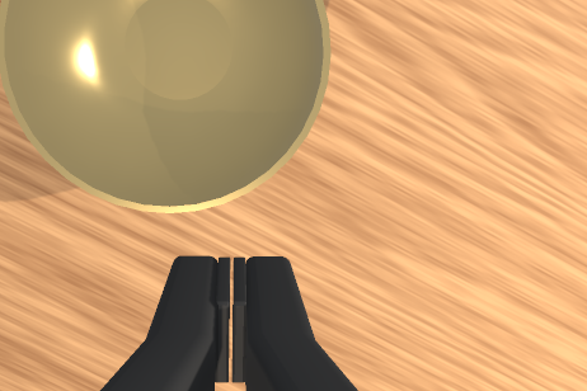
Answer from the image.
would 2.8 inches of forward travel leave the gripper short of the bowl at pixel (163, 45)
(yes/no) yes
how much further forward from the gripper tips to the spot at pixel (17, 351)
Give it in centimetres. around 15.7 centimetres
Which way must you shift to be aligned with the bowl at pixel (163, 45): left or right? left
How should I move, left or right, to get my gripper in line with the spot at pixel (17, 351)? left
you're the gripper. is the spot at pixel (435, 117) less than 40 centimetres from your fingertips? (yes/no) yes
